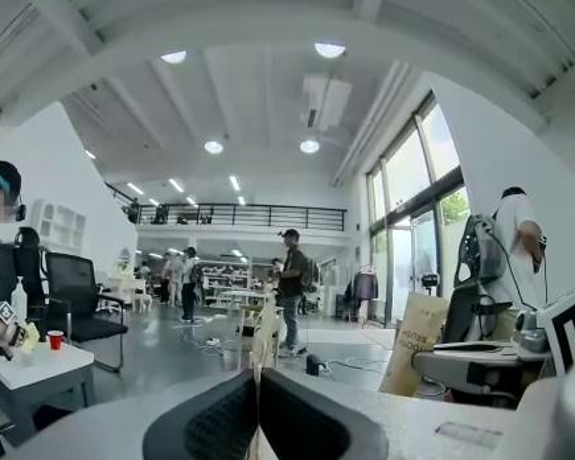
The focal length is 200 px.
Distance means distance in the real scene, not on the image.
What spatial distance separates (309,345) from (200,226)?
4905 mm

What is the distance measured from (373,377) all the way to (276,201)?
5.75 m

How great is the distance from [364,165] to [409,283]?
3.37m

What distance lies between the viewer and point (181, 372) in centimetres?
135.4

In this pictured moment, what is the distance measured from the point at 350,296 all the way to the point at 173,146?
7.61m

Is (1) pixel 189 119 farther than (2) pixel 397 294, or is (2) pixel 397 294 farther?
(1) pixel 189 119

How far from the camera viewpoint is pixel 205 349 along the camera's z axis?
2.01 m

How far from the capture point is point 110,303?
3.00 metres

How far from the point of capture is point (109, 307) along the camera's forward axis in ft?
9.48

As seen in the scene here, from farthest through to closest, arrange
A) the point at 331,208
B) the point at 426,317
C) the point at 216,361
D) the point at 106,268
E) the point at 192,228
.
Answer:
the point at 331,208
the point at 192,228
the point at 106,268
the point at 216,361
the point at 426,317

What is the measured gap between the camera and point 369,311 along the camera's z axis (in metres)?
4.97

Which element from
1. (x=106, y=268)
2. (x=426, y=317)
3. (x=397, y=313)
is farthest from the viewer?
(x=397, y=313)

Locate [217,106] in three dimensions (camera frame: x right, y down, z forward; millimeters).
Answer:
(-1955, -3773, 5419)

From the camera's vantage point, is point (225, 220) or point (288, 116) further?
point (225, 220)

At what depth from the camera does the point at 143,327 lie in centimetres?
248.4

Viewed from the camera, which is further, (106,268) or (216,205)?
(216,205)

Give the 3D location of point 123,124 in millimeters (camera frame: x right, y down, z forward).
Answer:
(-4986, -3615, 4880)

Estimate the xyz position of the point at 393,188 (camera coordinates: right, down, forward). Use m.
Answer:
(2.561, -1.056, 4.713)

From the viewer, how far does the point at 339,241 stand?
20.548 ft

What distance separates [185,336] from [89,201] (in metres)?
3.19

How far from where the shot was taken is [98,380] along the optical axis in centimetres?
83.4

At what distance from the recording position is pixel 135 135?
545.9 cm

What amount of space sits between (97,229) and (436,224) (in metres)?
6.31
